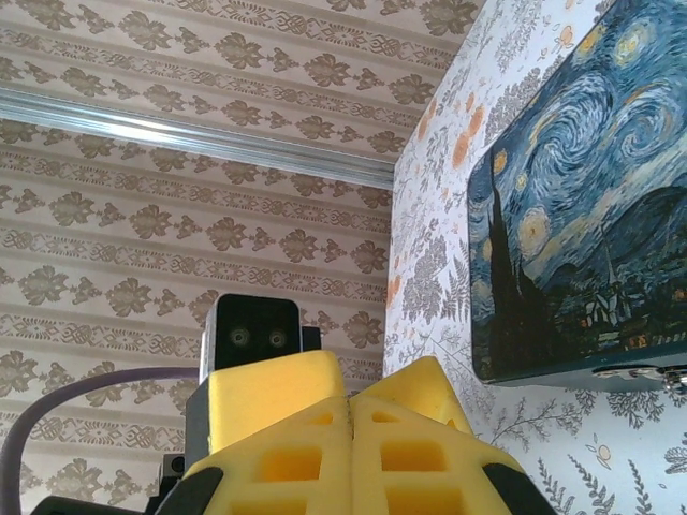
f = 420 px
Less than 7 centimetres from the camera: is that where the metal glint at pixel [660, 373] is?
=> no
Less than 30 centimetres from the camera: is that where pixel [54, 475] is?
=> no
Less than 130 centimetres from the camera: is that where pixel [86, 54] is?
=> yes
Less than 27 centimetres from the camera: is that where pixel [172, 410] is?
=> no
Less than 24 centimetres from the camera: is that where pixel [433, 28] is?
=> no
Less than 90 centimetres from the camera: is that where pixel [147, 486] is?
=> yes
